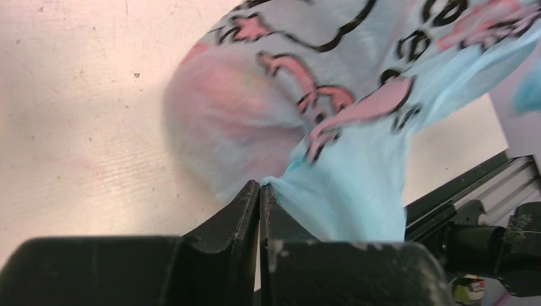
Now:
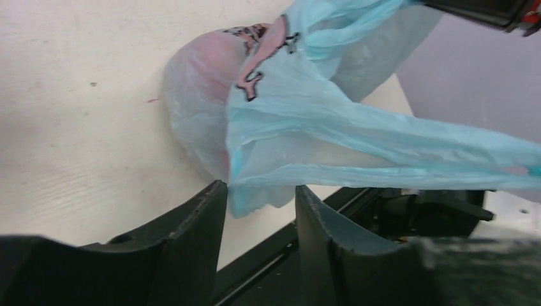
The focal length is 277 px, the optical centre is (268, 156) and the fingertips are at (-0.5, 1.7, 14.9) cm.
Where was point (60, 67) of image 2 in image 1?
[104, 56]
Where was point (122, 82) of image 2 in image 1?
[167, 73]
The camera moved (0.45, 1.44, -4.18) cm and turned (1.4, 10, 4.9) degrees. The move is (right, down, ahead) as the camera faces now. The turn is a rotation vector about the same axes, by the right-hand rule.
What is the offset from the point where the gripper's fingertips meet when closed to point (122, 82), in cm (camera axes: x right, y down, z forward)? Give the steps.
Match in image 1: (167, 73)
Lens distortion: small
With the camera's turn undone = (167, 73) rotated by (-1.4, -10, -4.9) degrees = (102, 85)
Parallax in x = 102 − 122 = -20 px
Pixels from centre = 102 − 268 = -166 px
Depth = (focal length × move right − pixels from centre × move ahead) ÷ parallax = (277 × 0.45 − (-166) × (-4.18)) ÷ (-20) = (124.65 − 693.88) ÷ (-20) = -569.23 ÷ (-20) = 28.5 cm
Right of the camera ≈ -15.3 cm
Down from the camera ≈ -7.7 cm
Offset = (right, down, depth) − fingertips = (-15.3, -7.7, 28.5) − (-0.5, 1.7, 14.9) = (-14.8, -9.4, 13.6) cm
Would the fingertips close on that exact spot? no
